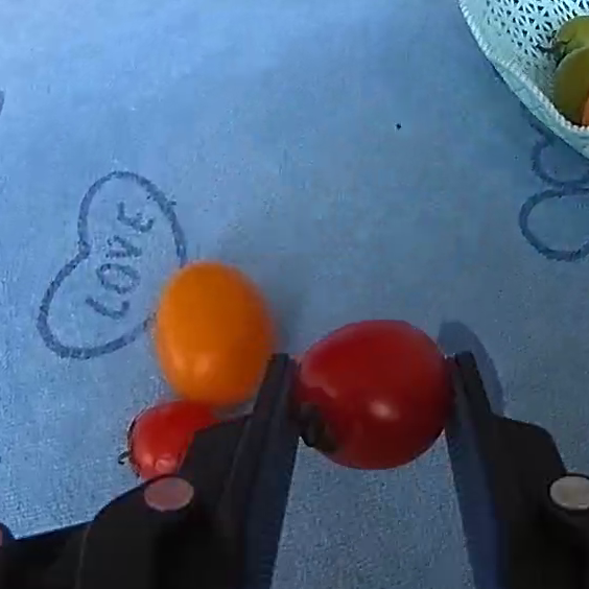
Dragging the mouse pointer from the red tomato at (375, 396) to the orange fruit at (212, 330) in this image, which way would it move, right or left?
left
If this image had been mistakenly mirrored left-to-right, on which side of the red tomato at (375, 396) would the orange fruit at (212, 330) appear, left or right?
right
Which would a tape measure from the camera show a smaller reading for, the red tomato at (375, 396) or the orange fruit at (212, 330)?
the red tomato
